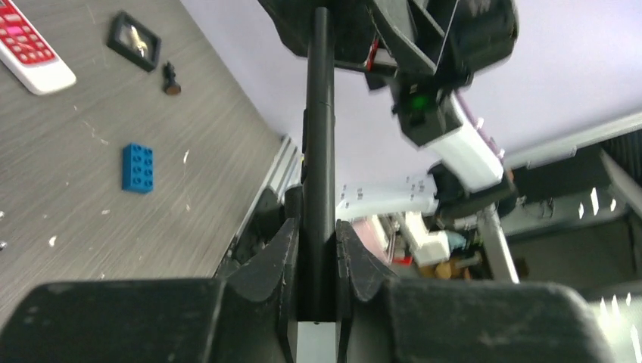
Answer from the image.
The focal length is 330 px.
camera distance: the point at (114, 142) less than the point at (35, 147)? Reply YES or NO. NO
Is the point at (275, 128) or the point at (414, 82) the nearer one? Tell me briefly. The point at (414, 82), I think.
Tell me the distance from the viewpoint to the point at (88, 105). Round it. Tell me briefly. 42cm, roughly.
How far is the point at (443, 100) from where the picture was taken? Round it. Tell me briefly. Close to 33cm.
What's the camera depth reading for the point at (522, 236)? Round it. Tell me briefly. Depth: 476cm.
